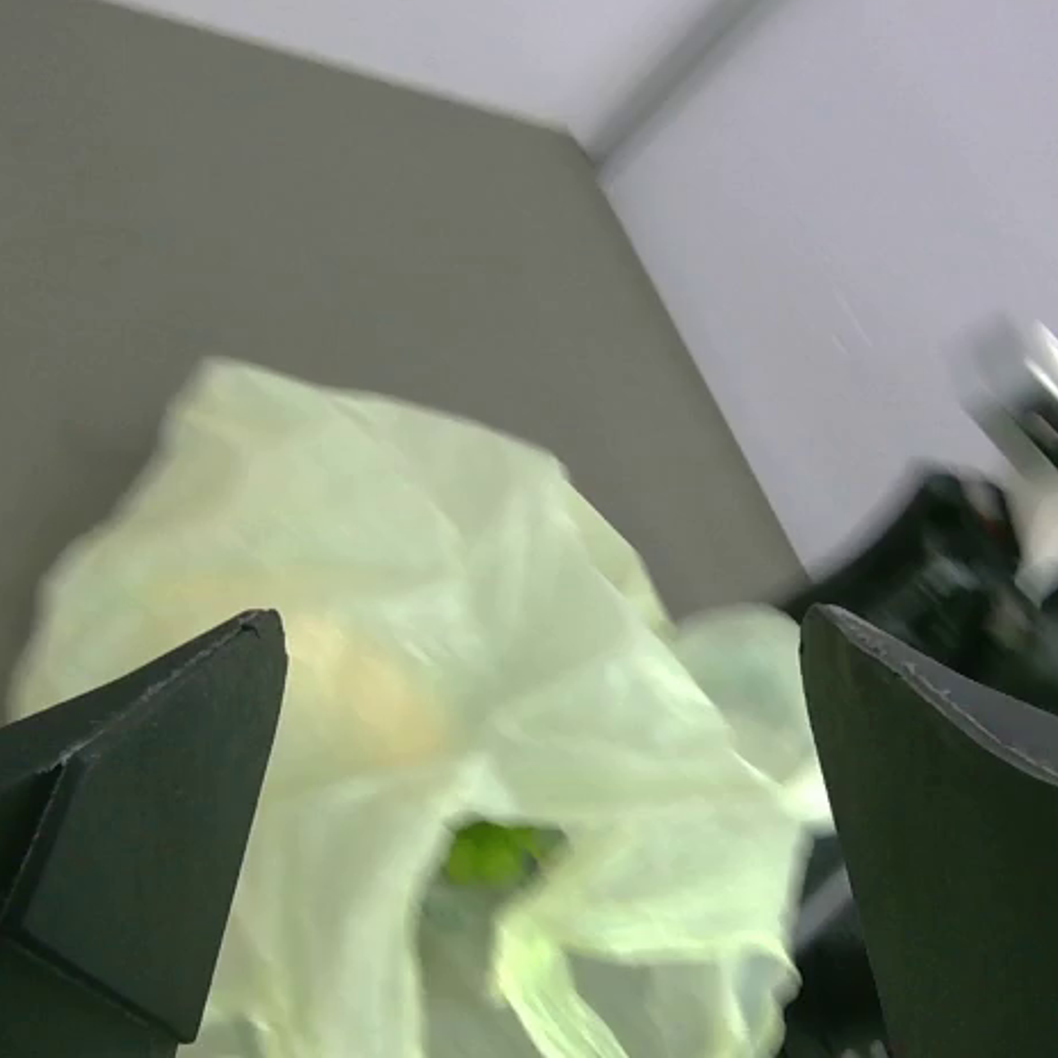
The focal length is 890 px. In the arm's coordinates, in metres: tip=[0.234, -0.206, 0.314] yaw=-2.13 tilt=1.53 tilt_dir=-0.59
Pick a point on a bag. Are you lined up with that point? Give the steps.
Bag: pixel (477, 580)
Where the gripper would land if lowered vertically: (70, 934)
Offset right in the picture ≈ 0.081 m
Offset up in the picture ≈ 0.116 m
Picture right, in the arm's axes = (cos(yaw), sin(yaw)) = (cos(-2.13), sin(-2.13)) = (-0.531, -0.848)
Picture up, in the arm's axes = (-sin(yaw), cos(yaw)) = (0.848, -0.531)
Move = offset right × picture right + offset up × picture up = 0.081 × (-0.531, -0.848) + 0.116 × (0.848, -0.531) = (0.055, -0.130) m
New position = tip + move = (0.234, -0.206) + (0.055, -0.130) = (0.289, -0.336) m
Distance to move = √(0.055² + (-0.130)²) = 0.141 m
Lined up (within 0.02 m)? 0.141 ≥ 0.02, so no
